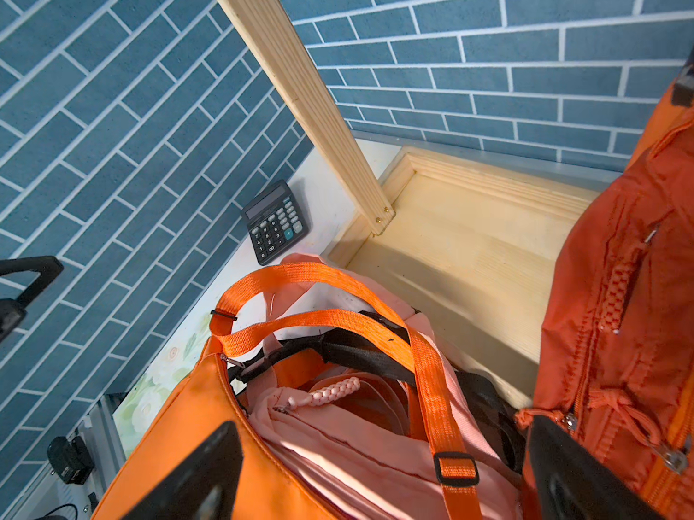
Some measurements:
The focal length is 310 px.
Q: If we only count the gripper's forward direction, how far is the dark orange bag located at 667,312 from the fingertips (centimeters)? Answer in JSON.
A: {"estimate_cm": 12.2}
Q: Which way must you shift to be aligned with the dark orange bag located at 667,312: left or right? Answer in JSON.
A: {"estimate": "right"}
